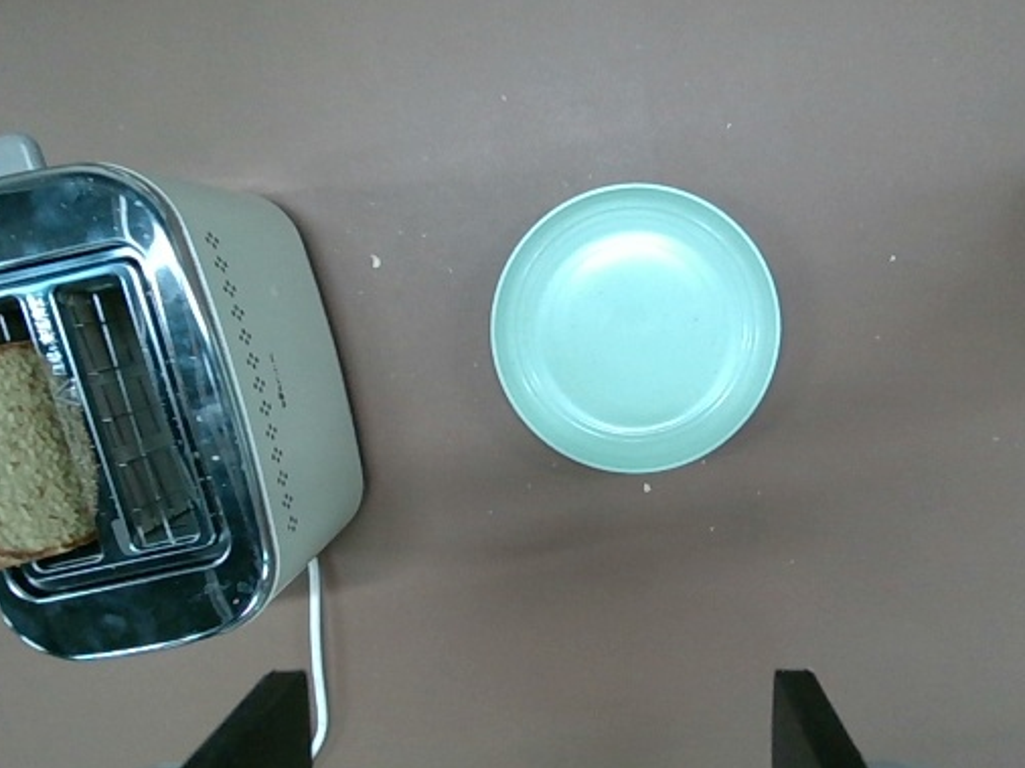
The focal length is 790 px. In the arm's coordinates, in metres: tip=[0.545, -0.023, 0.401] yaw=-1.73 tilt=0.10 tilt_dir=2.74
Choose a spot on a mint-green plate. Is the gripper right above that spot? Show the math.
Mint-green plate: at (635, 304)
Spot straight below the gripper: (592, 375)
Offset right in the picture ≈ 0.031 m
Offset up in the picture ≈ 0.049 m
Picture right, in the arm's axes = (cos(yaw), sin(yaw)) = (cos(-1.73), sin(-1.73)) = (-0.159, -0.987)
Picture up, in the arm's axes = (-sin(yaw), cos(yaw)) = (0.987, -0.159)
Move = offset right × picture right + offset up × picture up = 0.031 × (-0.159, -0.987) + 0.049 × (0.987, -0.159) = (0.043, -0.038) m
Goal = tip + move = (0.545, -0.023) + (0.043, -0.038) = (0.588, -0.061) m
Distance to move = √(0.043² + (-0.038)²) = 0.057 m
Lined up (within 0.02 m)? 0.057 ≥ 0.02, so no
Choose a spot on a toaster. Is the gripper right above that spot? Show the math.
Toaster: at (167, 298)
Spot straight below the gripper: (592, 375)
Offset right in the picture ≈ -0.200 m
Offset up in the picture ≈ 0.069 m
Picture right, in the arm's axes = (cos(yaw), sin(yaw)) = (cos(-1.73), sin(-1.73)) = (-0.159, -0.987)
Picture up, in the arm's axes = (-sin(yaw), cos(yaw)) = (0.987, -0.159)
Move = offset right × picture right + offset up × picture up = -0.200 × (-0.159, -0.987) + 0.069 × (0.987, -0.159) = (0.100, 0.186) m
Goal = tip + move = (0.545, -0.023) + (0.100, 0.186) = (0.645, 0.163) m
Distance to move = √(0.100² + 0.186²) = 0.211 m
Lined up (within 0.02 m)? 0.211 ≥ 0.02, so no
